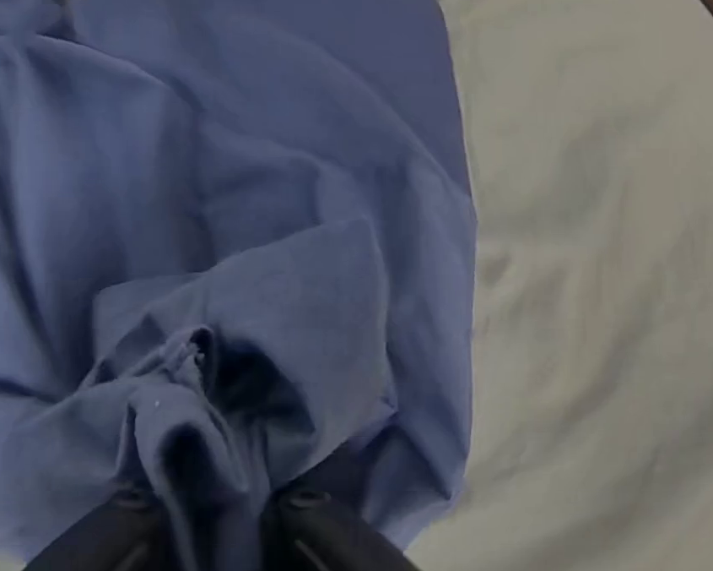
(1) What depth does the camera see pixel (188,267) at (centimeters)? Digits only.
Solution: 16.4
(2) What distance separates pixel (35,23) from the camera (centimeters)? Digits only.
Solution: 20.6
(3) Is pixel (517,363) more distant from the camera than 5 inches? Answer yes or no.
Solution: Yes.
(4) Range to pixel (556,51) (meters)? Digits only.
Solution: 0.244
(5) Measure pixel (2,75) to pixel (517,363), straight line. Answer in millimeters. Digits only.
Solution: 286
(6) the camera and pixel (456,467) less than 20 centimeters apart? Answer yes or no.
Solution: Yes.
